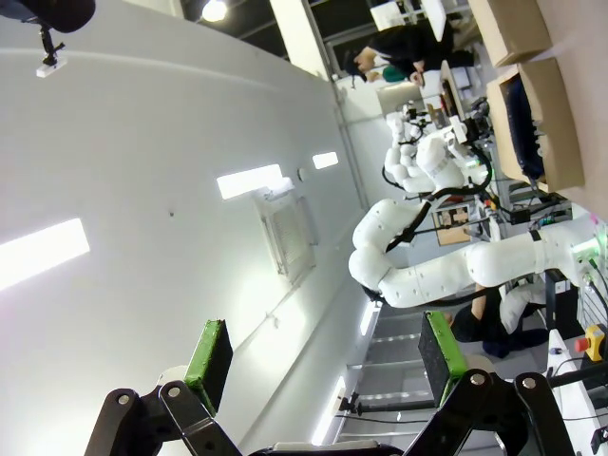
Depth reading at the spot at column 179, row 236? Use meters. Roughly is fine.
2.1 m
Depth reading at the spot at column 213, row 121? Use meters. Roughly is fine.
2.6 m
Depth reading at the spot at column 332, row 45? Use meters. Roughly is fine.
6.2 m
